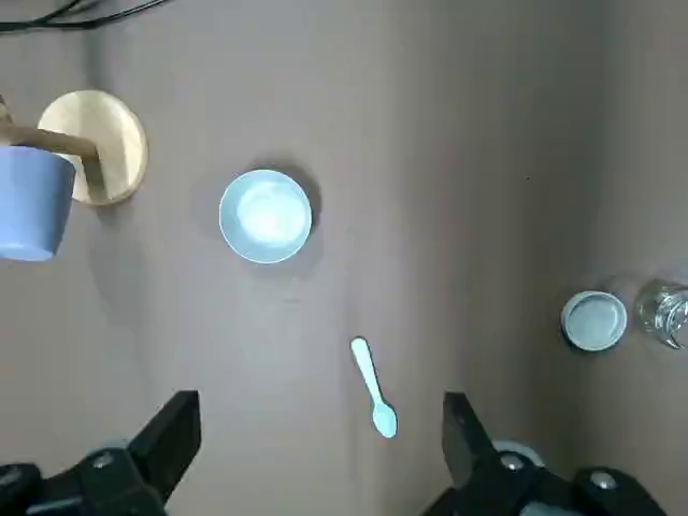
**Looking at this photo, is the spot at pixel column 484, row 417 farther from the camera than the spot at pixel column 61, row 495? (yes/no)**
Yes.

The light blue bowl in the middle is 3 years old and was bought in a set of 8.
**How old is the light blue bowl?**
3 years old

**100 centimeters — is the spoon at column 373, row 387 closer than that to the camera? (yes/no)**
Yes.

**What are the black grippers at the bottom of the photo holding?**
They aren't holding anything.

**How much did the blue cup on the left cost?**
I can't tell the cup's price from the photo.

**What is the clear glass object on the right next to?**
It is next to a small, round, pale dish or lid.

